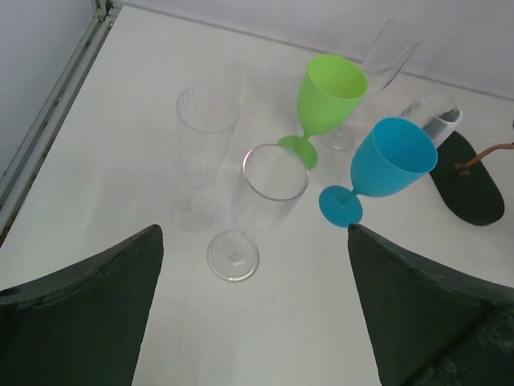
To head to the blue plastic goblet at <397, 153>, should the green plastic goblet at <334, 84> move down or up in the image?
down
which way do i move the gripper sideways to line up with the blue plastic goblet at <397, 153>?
right
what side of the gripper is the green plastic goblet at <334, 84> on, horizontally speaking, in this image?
right
